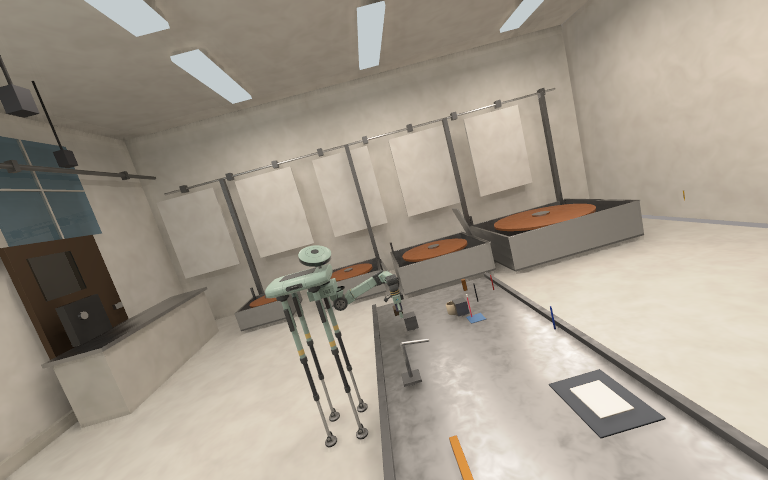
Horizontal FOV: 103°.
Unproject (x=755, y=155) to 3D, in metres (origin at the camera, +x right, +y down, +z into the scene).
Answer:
(4.892, -1.113, 4.057)

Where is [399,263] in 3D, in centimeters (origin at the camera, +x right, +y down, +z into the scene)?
(32.1, 48.6, 637.2)

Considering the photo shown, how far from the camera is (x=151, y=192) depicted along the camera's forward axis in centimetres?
639.9

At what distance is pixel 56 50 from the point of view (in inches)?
128.82

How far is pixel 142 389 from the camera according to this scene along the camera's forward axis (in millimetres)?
3973

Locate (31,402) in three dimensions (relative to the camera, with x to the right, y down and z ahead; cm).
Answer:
(-410.3, 189.1, 358.5)

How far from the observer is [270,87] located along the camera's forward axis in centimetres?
562.1

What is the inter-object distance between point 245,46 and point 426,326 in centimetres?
436.8

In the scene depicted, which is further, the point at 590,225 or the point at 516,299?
the point at 590,225

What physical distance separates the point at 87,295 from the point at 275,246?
289.3 cm

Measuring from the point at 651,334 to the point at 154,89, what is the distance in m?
6.764

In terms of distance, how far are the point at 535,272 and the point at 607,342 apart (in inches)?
79.06

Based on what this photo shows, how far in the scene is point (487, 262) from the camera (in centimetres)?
501.4

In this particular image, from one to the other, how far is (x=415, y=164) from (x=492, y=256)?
2.522 m

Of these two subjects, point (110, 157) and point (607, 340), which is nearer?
point (607, 340)

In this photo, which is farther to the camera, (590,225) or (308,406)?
(590,225)

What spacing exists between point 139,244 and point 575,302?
23.811ft

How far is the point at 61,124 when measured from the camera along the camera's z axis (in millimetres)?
4873

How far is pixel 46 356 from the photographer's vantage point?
3.860 metres

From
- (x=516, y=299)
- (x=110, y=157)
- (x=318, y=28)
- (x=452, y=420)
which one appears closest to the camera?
(x=452, y=420)

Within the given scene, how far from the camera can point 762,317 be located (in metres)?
2.482

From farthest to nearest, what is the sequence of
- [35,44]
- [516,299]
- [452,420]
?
1. [35,44]
2. [516,299]
3. [452,420]

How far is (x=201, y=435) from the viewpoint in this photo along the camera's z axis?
2943mm
